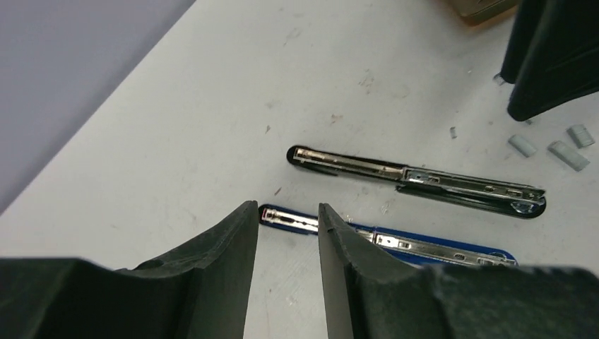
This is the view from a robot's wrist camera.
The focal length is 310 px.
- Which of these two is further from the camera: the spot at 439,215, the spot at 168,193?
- The spot at 168,193.
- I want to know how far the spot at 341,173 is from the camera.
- Around 37.7 cm.
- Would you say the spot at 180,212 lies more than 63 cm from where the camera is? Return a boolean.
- False
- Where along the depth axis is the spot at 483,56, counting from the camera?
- Around 38.7 cm.
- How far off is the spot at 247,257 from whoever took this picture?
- Around 12.2 cm.
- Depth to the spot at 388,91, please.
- Around 40.5 cm.
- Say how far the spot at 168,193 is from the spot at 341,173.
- Around 25.5 cm.
